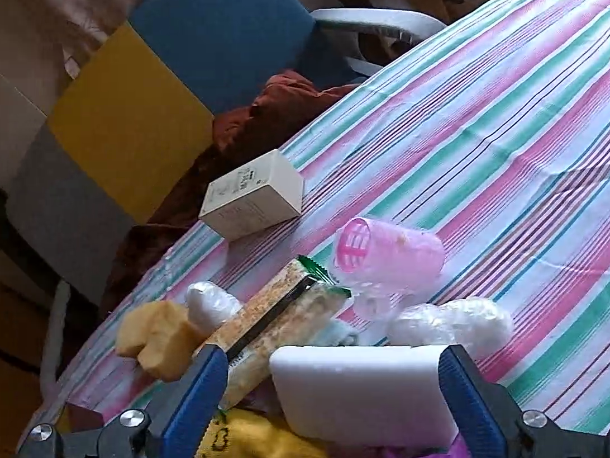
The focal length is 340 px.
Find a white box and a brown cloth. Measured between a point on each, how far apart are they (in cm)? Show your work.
White box: at (260, 195), depth: about 31.7 cm
Brown cloth: at (288, 104), depth: about 43.7 cm
Difference in the image plane: about 14.9 cm
Depth difference = 43.7 - 31.7 = 12.0 cm
Total distance = sqrt(difference in the image plane^2 + depth difference^2) = sqrt(14.9^2 + 12.0^2) = 19.1 cm
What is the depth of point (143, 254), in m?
0.66
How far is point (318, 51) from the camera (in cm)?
80.6
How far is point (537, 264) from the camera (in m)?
0.19
